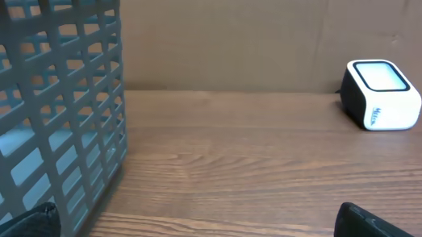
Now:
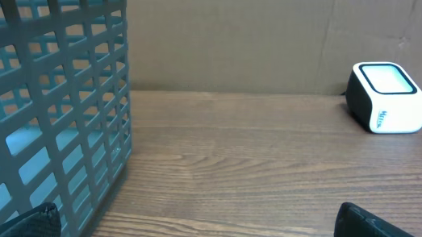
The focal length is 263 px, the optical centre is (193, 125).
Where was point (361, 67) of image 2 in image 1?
[355, 65]
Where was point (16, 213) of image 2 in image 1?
[9, 214]
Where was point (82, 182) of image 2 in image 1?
[77, 183]
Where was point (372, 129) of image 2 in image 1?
[366, 126]
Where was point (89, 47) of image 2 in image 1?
[82, 47]
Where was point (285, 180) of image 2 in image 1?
[280, 178]
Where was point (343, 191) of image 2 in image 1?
[338, 188]
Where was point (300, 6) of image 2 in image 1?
[294, 5]
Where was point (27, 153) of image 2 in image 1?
[19, 154]
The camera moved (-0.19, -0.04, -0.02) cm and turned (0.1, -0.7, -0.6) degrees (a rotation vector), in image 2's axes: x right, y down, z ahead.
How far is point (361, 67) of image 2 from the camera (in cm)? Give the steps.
In image 1: (355, 65)
Lens distortion: small
Without the rotation = (355, 65) rotated by (-0.1, 0.7, 0.6) degrees = (360, 67)
Parallax in x = 360 - 361 = -1 px, too small to triangulate
Estimated depth ~ 48.3 cm
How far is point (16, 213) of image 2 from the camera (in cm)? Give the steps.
In image 1: (9, 214)
Lens distortion: small
Without the rotation = (9, 214) rotated by (-0.1, 0.7, 0.6) degrees = (13, 212)
Parallax in x = 13 - 16 = -3 px, too small to triangulate
Estimated depth ~ 16.0 cm
